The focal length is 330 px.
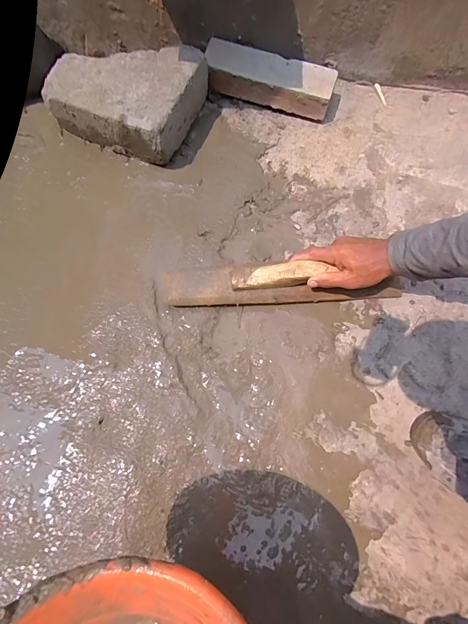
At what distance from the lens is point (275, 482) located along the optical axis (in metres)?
0.49

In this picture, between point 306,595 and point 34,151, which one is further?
point 34,151

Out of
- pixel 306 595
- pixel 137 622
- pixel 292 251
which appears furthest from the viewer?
pixel 292 251

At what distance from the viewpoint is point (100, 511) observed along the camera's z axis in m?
0.47

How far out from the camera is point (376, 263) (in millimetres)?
462

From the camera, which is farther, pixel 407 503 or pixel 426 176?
pixel 426 176

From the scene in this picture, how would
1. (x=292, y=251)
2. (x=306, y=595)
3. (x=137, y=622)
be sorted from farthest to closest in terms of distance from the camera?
(x=292, y=251) → (x=306, y=595) → (x=137, y=622)

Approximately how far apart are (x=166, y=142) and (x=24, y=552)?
0.66 m

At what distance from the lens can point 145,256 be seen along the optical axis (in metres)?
0.58

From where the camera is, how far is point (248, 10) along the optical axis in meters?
0.59

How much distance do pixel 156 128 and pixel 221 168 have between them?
0.14 m

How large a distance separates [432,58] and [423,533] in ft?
2.69

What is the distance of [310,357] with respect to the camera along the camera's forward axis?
53.7 centimetres

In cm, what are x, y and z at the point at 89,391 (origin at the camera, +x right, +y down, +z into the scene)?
(-22.6, 12.4, 52.0)

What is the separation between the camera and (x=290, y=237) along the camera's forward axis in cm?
60.7

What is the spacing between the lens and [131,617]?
275mm

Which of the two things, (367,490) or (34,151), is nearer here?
(367,490)

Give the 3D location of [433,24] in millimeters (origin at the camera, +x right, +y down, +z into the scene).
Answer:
(351, -506, 583)

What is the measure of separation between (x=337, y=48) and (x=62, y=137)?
56.3cm

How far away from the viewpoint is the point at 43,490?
0.48 metres

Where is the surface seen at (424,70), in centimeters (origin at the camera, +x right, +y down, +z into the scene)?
(37.5, -47.7, 65.4)

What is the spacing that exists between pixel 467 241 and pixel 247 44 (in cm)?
55.9

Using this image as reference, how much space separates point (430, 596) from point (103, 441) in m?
0.50
